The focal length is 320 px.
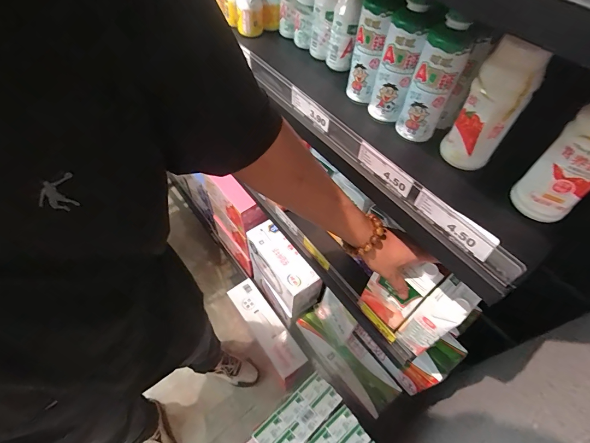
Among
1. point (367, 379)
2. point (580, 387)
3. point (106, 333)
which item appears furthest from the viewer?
point (367, 379)

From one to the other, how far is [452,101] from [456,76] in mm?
71

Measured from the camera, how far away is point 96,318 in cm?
28.7

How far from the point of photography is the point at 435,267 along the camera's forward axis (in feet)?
1.723

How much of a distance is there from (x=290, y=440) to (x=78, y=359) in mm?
539

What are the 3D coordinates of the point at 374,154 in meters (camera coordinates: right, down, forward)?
(0.106, -0.089, 0.428)

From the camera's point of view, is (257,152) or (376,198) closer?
(257,152)

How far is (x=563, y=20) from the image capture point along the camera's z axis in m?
0.206

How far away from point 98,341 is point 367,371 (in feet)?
2.715

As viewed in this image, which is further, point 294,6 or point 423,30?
point 294,6

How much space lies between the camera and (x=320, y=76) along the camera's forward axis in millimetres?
599

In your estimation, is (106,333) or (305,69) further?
(305,69)

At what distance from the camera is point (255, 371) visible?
119.0 centimetres

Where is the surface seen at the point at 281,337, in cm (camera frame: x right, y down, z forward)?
(-4.5, 38.9, 107.9)

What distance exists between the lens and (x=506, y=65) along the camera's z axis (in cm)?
34.7

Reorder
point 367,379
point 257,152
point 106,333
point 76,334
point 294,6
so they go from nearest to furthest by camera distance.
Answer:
point 76,334, point 106,333, point 257,152, point 294,6, point 367,379

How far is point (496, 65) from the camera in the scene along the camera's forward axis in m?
0.357

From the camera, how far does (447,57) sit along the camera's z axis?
0.379m

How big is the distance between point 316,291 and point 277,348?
0.753 ft

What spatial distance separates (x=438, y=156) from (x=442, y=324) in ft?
0.869

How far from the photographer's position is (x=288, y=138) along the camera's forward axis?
0.400 m

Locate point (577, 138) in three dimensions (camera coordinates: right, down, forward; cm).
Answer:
(28.9, -8.5, 32.8)

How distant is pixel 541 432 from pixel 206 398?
1054mm
